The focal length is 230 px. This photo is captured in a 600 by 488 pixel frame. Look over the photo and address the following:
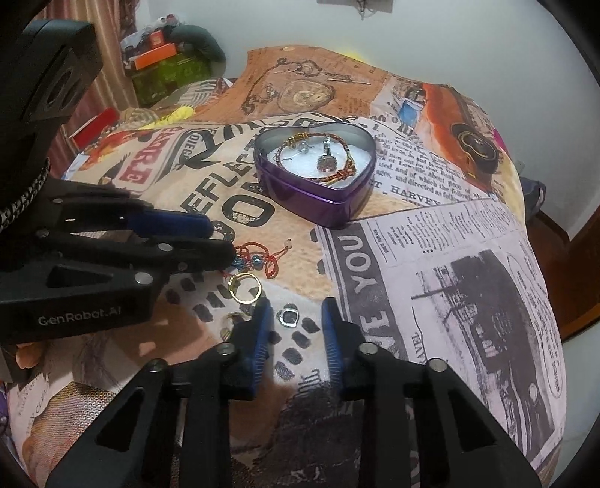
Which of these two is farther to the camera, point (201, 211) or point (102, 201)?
point (201, 211)

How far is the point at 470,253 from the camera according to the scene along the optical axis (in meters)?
0.141

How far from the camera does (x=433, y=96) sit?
465 millimetres

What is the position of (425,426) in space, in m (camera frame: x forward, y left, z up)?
(0.048, -0.042, -0.056)

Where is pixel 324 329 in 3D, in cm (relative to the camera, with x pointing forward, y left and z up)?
(10.6, -1.6, -3.9)

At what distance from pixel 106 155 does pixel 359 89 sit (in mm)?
519

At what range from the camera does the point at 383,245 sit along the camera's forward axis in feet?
0.492

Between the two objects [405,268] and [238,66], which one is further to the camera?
[238,66]

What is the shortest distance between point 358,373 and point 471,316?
0.100 metres

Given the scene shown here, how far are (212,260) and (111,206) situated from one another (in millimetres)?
73

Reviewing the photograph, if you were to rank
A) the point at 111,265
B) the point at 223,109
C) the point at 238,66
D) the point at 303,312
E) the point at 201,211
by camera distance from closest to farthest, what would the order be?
1. the point at 111,265
2. the point at 303,312
3. the point at 201,211
4. the point at 223,109
5. the point at 238,66

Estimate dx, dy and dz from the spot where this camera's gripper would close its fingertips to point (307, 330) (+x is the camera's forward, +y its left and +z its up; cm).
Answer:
(-1.4, -0.7, -0.6)

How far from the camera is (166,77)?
3.360ft

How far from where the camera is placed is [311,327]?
117 millimetres

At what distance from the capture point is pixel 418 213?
0.170 meters

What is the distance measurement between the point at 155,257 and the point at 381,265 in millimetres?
127

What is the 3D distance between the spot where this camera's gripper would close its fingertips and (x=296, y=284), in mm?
16

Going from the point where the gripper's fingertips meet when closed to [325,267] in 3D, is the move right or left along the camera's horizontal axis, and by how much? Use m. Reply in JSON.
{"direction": "right", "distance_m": 0.019}

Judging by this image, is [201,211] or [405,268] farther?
[201,211]

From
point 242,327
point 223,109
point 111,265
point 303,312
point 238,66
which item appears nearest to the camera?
point 111,265

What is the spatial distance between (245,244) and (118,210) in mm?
88

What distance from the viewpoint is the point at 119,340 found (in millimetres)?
93

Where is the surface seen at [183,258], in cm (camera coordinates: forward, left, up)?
(10.3, 5.2, -0.5)

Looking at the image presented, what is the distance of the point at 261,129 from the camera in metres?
0.229

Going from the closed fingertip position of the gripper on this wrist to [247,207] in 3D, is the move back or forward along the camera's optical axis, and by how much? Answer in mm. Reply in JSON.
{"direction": "forward", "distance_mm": 46}

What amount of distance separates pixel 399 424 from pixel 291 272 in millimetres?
105

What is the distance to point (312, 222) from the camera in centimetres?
16.6
